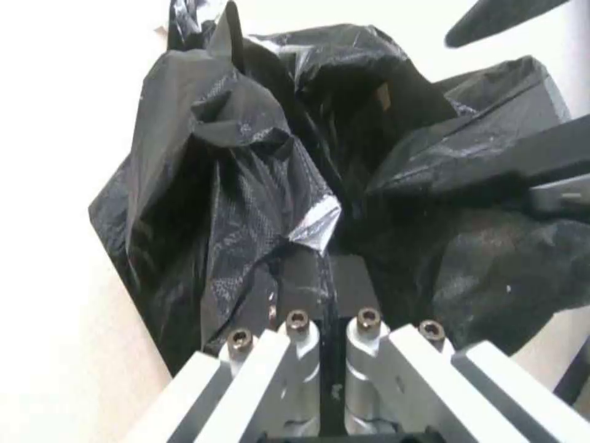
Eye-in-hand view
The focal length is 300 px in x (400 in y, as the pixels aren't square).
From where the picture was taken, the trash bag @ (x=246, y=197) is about 93 millimetres away.
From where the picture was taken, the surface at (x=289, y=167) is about 99 millimetres away.
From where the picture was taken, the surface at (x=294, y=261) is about 90 millimetres away.
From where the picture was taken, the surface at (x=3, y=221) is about 227 millimetres away.
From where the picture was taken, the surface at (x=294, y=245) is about 92 millimetres away.
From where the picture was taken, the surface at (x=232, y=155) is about 94 millimetres away.
